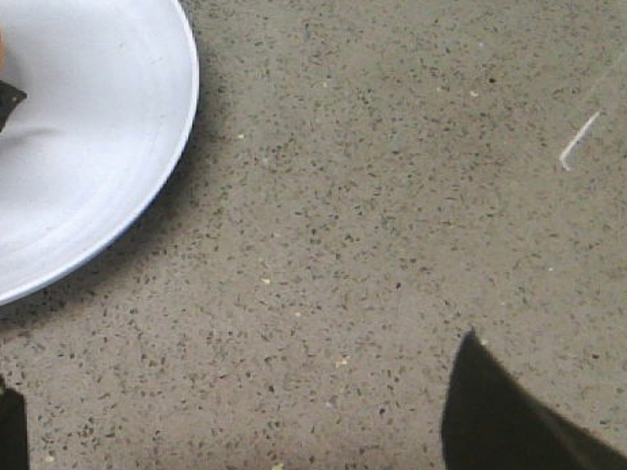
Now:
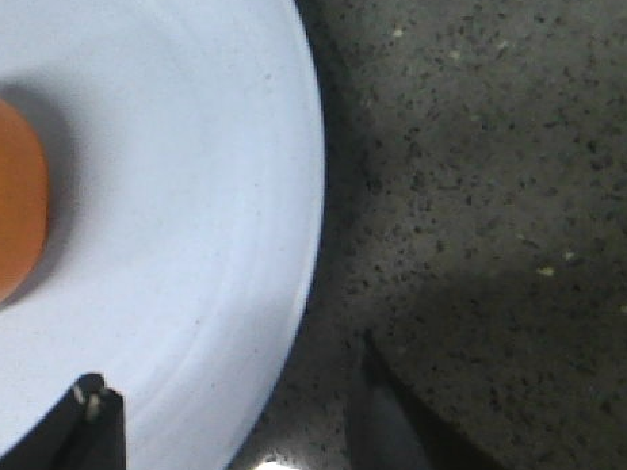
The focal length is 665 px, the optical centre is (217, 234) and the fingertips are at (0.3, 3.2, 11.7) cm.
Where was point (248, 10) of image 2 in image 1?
[168, 77]
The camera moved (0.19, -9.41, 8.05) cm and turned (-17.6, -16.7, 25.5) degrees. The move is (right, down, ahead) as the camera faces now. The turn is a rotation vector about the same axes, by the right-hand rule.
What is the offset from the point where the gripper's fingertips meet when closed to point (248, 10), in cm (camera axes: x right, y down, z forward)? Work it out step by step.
Same point in image 1: (168, 77)
Lens distortion: small
Corrected for the turn = (168, 77) rotated by (17.6, 16.7, -25.5) degrees = (243, -161)
Disparity in y = -161 - 10 = -171 px
Pixels from centre = -161 - 234 = -395 px
Depth = (focal length × move down - pixels from centre × move ahead) / disparity = (665 × (-9.41) - (-395) × 8.05) / (-171) = (-6257.65 - (-3179.75)) / (-171) = -3077.9 / (-171) = 18.0 cm
Right of the camera = (x - centre x) × depth / focal length = (248 - 217) × 18.0 / 665 = 0.8 cm
Down from the camera = (y - centre y) × depth / focal length = (10 - 234) × 18.0 / 665 = -6.1 cm
Offset = (right, down, depth) - fingertips = (0.8, -6.1, 18.0) - (0.3, 3.2, 11.7) = (0.5, -9.3, 6.3) cm
Between the fingers? no
